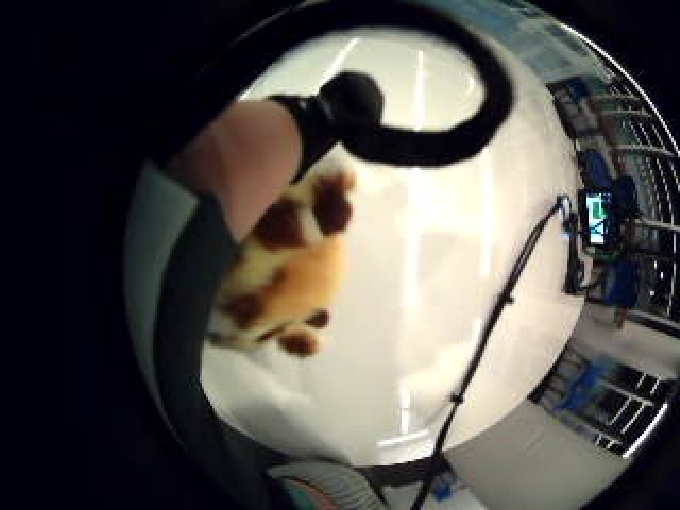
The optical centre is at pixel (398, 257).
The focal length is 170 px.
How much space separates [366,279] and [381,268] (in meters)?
0.01

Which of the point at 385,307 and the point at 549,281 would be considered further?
the point at 549,281

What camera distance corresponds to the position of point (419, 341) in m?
0.13

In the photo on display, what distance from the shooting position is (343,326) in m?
0.11

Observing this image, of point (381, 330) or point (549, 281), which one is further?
point (549, 281)

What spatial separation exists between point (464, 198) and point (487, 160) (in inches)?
2.43

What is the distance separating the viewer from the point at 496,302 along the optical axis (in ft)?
0.52

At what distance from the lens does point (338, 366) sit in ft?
0.37

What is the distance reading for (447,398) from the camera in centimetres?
14.7

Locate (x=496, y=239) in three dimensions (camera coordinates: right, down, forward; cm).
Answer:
(9.6, -1.8, 15.4)

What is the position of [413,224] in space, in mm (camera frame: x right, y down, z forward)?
(11, -24, 126)

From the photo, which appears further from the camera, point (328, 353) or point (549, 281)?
point (549, 281)

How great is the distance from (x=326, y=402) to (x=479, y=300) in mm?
169

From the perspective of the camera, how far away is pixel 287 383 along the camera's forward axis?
0.10 m

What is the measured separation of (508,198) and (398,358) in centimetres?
19.2

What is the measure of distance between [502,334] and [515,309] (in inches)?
1.34

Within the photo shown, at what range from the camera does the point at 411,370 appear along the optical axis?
131 millimetres

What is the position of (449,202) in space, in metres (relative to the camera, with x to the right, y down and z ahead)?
(0.042, -0.044, 0.135)

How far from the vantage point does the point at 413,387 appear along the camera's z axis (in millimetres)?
132

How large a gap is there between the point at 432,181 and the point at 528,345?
25.9cm

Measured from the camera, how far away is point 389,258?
0.12m
